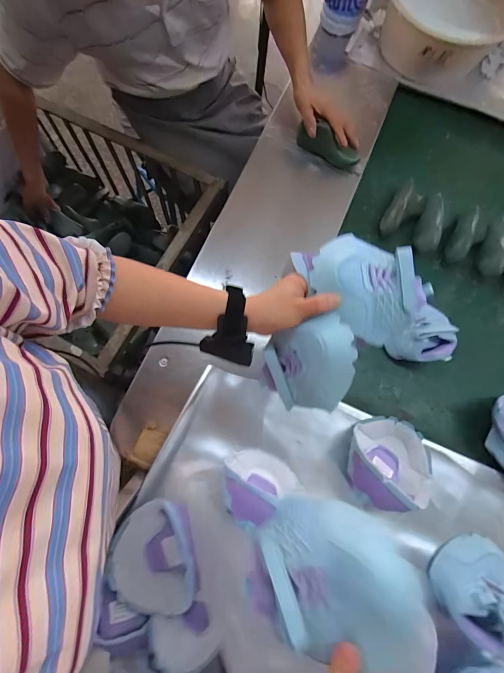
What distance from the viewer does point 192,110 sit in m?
0.809

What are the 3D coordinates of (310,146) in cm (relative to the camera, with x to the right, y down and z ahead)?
(12.5, -42.5, 75.3)

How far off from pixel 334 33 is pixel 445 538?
3.652 feet

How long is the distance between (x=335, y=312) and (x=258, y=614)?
1.012 feet

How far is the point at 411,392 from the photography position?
69.0cm

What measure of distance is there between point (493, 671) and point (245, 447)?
1.438 feet

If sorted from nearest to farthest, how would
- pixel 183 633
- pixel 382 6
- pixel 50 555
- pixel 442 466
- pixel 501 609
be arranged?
pixel 50 555
pixel 183 633
pixel 501 609
pixel 442 466
pixel 382 6

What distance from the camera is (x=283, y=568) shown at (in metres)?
0.317

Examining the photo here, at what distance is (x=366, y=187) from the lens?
30.62 inches

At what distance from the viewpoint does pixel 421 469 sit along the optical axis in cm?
58.3

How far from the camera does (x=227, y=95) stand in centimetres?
86.9

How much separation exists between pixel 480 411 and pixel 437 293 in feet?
0.792

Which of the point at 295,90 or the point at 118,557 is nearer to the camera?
the point at 118,557

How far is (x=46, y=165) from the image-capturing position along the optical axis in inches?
37.90

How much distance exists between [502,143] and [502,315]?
43.9 centimetres

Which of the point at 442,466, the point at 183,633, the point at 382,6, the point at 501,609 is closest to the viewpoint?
the point at 183,633

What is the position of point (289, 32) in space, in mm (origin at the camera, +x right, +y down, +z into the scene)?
(72, -605, 660)

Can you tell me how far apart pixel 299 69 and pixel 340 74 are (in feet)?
0.751

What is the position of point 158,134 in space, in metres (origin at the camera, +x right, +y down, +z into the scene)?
(-0.252, -0.536, 0.861)

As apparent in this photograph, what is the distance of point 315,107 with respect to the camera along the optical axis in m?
0.695

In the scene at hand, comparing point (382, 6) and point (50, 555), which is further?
point (382, 6)

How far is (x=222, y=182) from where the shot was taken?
0.746 metres

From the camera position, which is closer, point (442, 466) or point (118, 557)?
point (118, 557)
